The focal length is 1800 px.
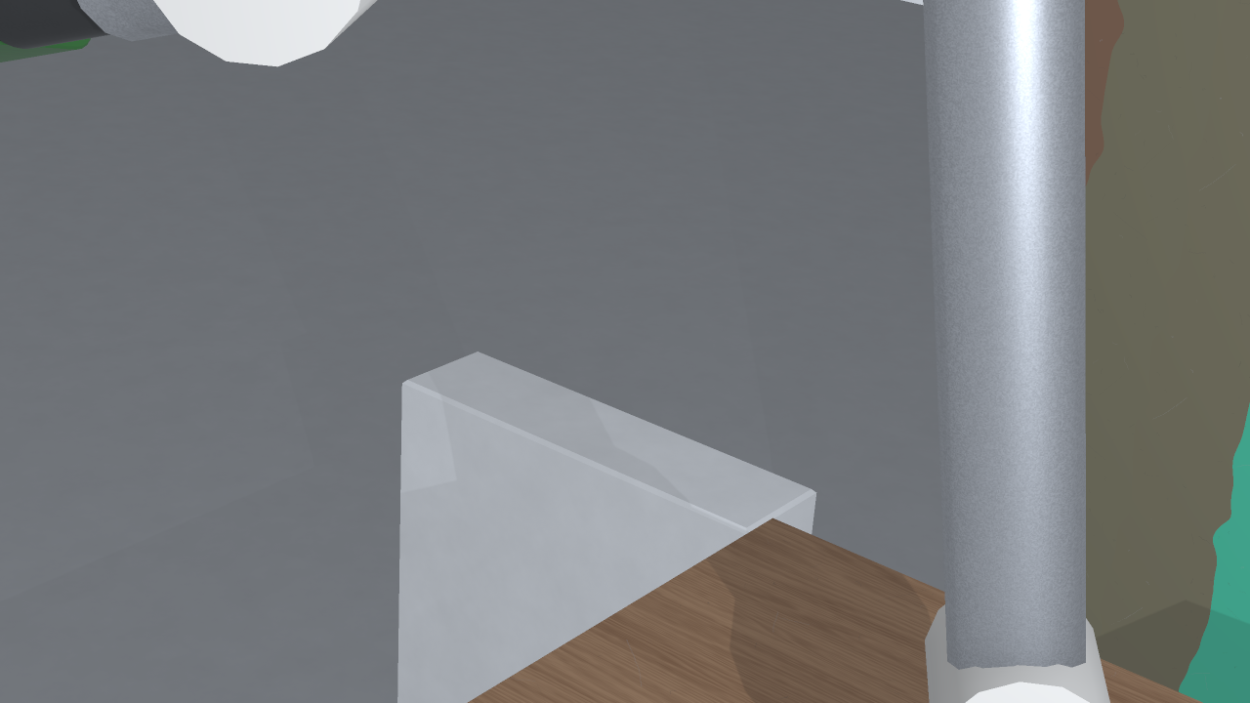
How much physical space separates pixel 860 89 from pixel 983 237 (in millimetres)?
4260

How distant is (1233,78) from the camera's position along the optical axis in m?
1.149

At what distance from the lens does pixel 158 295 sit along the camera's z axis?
3232 mm

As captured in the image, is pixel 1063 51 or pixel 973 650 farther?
pixel 973 650

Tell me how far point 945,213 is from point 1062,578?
152mm

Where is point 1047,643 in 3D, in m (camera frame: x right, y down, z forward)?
(0.163, 0.113, 0.694)

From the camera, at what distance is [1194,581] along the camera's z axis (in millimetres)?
1267

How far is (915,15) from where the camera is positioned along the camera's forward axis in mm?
5659

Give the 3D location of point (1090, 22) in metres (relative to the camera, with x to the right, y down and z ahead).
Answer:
(0.310, -0.219, 1.200)

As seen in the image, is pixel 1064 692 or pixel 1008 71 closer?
pixel 1008 71

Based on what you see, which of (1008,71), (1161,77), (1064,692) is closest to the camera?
(1008,71)

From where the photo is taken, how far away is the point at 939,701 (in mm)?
715

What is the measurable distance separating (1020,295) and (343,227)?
10.031ft

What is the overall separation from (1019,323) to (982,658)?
0.469 ft

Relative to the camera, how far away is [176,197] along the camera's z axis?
370.5 cm

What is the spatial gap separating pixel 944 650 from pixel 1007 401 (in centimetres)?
13.3

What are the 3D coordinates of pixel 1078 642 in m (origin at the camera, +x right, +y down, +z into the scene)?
(0.177, 0.114, 0.705)

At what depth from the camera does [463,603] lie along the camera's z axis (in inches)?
74.88

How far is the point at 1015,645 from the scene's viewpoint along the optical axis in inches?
27.32

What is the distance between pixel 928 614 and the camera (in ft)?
3.244

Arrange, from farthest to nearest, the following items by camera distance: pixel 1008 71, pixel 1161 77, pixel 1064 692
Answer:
pixel 1161 77
pixel 1064 692
pixel 1008 71

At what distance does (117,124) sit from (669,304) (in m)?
1.531

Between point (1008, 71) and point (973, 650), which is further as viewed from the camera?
point (973, 650)
